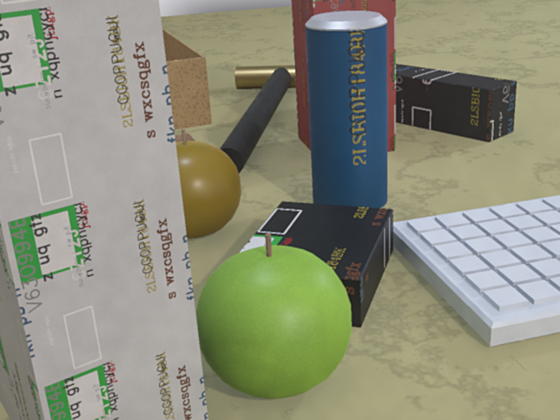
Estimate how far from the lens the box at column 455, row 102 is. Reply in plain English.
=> I'd say 65.6 cm.
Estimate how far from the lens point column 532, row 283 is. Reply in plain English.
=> I'd say 37.7 cm.
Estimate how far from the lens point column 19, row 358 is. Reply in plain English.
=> I'd say 26.2 cm.
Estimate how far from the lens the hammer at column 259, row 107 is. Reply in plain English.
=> I'd say 70.1 cm.
